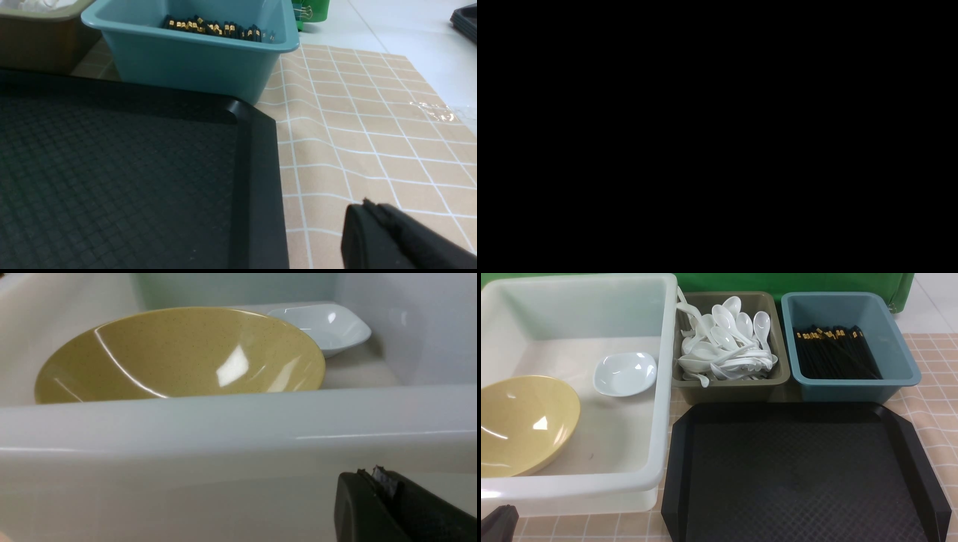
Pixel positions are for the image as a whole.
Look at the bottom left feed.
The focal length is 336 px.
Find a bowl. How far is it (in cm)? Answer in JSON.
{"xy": [179, 355], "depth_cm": 35.5}
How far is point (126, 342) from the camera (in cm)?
33.2
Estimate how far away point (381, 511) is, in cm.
9.0
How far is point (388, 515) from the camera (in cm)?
8.8
